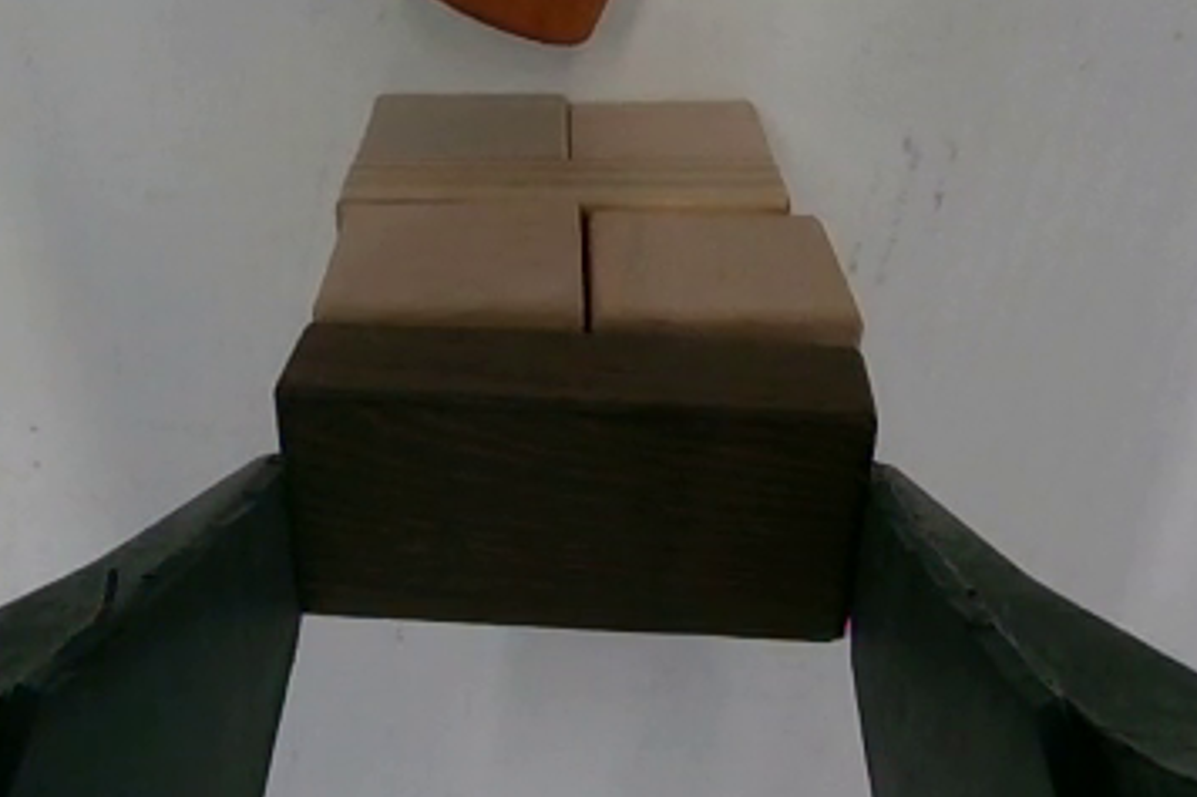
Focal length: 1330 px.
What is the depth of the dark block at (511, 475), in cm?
13.6
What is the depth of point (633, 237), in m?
0.164
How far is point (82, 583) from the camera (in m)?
0.105
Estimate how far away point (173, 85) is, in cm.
20.8
